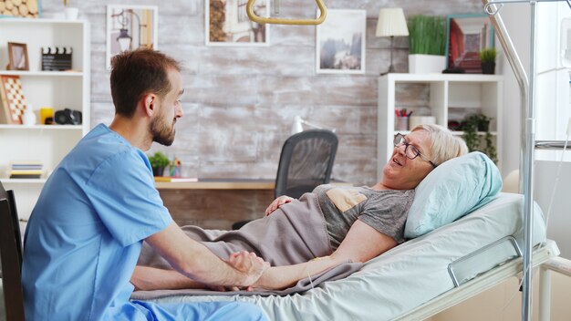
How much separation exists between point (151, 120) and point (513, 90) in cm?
340

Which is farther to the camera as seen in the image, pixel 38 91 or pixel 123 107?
pixel 38 91

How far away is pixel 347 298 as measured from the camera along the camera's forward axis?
201 centimetres

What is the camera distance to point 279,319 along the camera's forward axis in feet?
6.48

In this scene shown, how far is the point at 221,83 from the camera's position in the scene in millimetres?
5133

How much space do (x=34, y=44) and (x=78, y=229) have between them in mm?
3586

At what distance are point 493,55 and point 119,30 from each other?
2361 mm

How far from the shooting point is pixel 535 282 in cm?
247

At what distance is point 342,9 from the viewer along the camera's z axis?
5160 mm

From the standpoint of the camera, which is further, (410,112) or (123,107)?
(410,112)

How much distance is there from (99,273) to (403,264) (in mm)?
763

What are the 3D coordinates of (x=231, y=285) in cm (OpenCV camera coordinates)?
(-14, 32, 204)

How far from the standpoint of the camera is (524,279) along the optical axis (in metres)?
1.99

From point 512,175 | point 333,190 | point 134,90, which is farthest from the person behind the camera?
point 512,175

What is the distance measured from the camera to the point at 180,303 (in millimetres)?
1939

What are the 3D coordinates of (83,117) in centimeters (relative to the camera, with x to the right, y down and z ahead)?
(-123, -26, 489)

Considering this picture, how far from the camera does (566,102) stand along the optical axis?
4.25 metres

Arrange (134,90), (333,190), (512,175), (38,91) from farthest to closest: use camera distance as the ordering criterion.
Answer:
(38,91) → (512,175) → (333,190) → (134,90)

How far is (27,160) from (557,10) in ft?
10.8

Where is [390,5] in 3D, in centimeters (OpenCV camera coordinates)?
(68, -100, 520)

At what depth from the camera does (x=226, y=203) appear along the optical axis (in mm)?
5160

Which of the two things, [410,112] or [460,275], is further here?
[410,112]

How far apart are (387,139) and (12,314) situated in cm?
347
